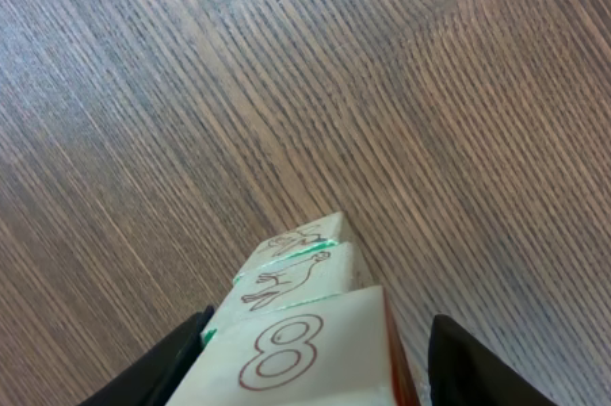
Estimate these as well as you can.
> Q: how far are the fingertips from the whitish wooden cube seen at (306, 363)? Answer in centimeters. Round it.
4
